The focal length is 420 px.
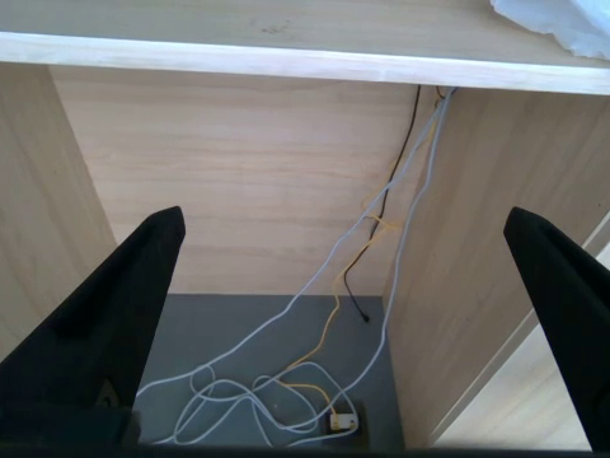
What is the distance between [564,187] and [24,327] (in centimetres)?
80.0

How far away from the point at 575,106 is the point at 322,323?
2.828ft

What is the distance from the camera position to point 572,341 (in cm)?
9.7

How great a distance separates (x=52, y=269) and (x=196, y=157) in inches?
13.33

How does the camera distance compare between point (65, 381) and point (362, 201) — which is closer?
point (65, 381)

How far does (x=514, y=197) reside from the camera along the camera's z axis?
1.865ft

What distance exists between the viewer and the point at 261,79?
78.6 centimetres

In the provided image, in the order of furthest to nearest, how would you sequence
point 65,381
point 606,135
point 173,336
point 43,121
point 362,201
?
point 173,336 → point 362,201 → point 43,121 → point 606,135 → point 65,381

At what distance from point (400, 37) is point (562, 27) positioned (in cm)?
9.8

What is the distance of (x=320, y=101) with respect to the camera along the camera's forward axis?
0.820 metres

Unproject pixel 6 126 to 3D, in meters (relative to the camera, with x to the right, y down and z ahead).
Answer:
(-0.444, -0.153, 0.655)

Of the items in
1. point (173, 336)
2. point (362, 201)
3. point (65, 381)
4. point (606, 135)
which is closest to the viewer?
point (65, 381)

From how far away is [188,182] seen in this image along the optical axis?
0.946m

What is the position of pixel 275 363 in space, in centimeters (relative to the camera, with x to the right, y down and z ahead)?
(-7.4, 35.2, 110.7)

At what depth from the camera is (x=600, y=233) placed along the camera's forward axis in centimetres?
41.3

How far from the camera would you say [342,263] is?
115.0 centimetres

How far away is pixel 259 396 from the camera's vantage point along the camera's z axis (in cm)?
105.5

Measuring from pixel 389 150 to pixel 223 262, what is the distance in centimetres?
52.5

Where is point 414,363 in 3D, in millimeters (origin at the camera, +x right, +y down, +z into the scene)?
(250, 304, 946)

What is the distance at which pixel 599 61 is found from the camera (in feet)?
0.847

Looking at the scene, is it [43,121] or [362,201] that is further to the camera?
[362,201]

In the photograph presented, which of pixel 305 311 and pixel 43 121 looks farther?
pixel 305 311

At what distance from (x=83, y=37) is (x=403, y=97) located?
668 mm
